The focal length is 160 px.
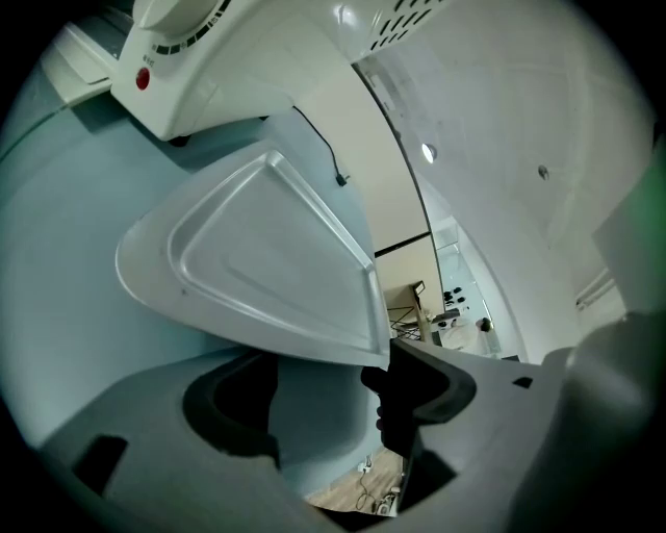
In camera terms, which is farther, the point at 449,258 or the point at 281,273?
the point at 449,258

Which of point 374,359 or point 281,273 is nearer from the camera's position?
point 281,273

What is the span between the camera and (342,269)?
0.246 metres

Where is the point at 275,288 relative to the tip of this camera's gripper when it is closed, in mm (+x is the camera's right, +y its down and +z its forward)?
(-56, -32, 18)

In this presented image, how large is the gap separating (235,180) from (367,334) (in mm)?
269

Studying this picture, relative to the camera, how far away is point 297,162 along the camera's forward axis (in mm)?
245

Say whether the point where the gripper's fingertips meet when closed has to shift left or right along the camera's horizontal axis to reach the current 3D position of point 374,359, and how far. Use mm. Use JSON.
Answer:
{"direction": "right", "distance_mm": 53}

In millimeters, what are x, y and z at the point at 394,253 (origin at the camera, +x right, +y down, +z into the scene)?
(422, -72, 1011)

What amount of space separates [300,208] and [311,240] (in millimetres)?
47

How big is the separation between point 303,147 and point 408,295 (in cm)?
147.2

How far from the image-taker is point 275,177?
176mm

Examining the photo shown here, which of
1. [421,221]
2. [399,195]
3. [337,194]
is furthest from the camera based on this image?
[421,221]

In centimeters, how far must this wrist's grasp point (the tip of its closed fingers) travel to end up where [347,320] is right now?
9.9

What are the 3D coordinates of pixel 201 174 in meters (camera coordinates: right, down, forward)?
(-0.102, -0.070, 0.091)

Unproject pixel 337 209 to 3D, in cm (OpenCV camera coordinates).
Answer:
(1.2, -11.6, 32.4)

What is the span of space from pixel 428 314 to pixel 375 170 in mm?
1832

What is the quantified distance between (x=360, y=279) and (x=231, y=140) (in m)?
0.285

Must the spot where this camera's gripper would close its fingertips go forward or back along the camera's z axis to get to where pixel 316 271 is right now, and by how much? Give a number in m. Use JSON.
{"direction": "forward", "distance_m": 0.078}

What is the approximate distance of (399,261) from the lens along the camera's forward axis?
1073 mm

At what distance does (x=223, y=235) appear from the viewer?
0.333 feet

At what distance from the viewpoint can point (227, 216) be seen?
0.108m

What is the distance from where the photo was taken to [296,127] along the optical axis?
0.309 m

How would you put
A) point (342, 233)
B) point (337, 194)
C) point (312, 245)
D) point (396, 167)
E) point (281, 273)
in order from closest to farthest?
point (281, 273) < point (312, 245) < point (342, 233) < point (337, 194) < point (396, 167)

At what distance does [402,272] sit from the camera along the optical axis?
115.9 centimetres

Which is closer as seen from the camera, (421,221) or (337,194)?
(337,194)

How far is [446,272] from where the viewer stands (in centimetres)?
393.3

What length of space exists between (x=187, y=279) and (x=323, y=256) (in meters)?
0.157
